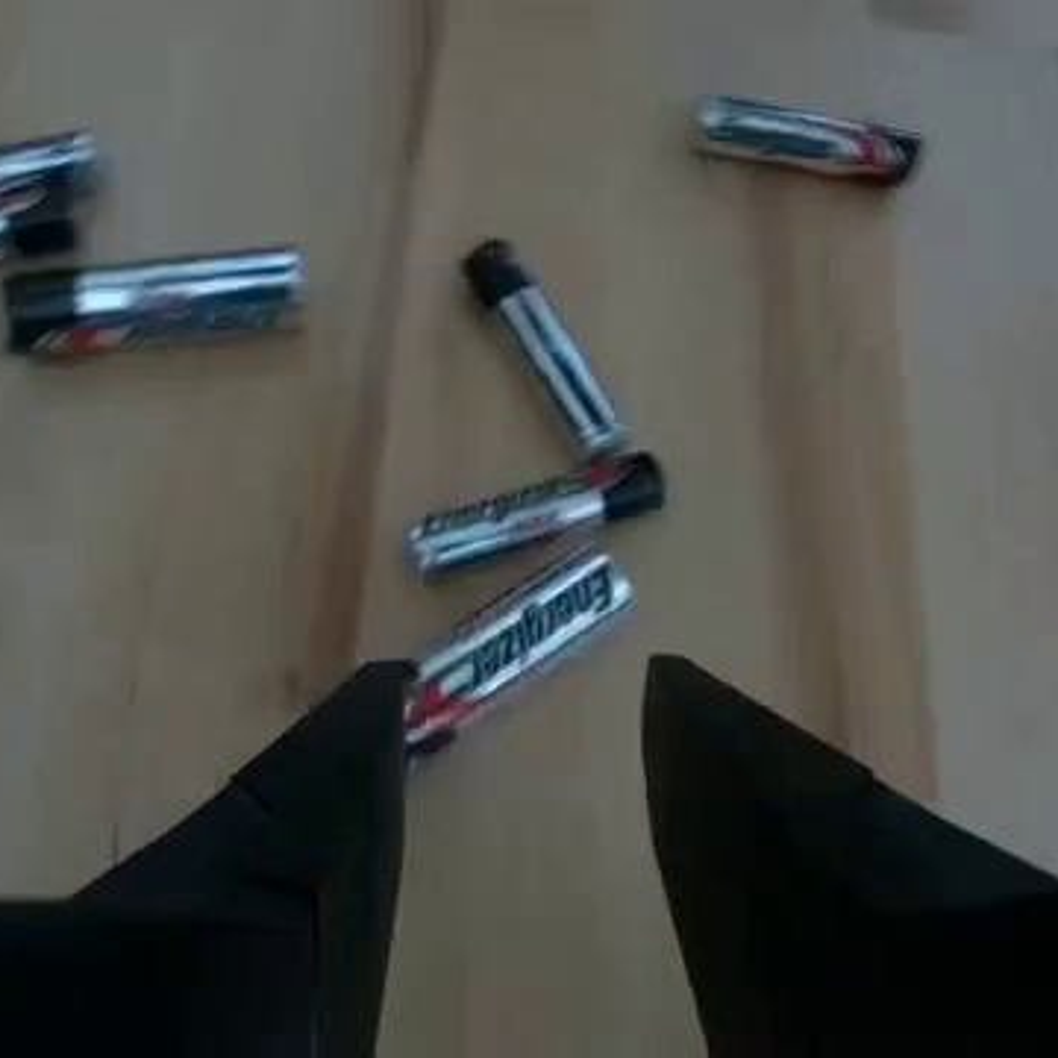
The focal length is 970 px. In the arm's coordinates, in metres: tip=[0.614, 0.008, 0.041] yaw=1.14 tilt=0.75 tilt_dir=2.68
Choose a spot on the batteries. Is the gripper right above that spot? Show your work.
Batteries: at (512, 639)
Spot straight below the gripper: (472, 755)
Gap right in the picture ~ 0.005 m
Gap up in the picture ~ 0.017 m
Picture right, in the arm's axes = (cos(yaw), sin(yaw)) = (cos(1.14), sin(1.14)) = (0.418, 0.909)
Picture up, in the arm's axes = (-sin(yaw), cos(yaw)) = (-0.909, 0.418)
Move = gap right * picture right + gap up * picture up = 0.005 * (0.418, 0.909) + 0.017 * (-0.909, 0.418) = (-0.013, 0.012) m
Target = tip + move = (0.614, 0.008) + (-0.013, 0.012) = (0.601, 0.020) m
Distance to move = sqrt((-0.013)**2 + 0.012**2) = 0.018 m
Lined up (within 0.02 m)? 0.018 < 0.02, so yes
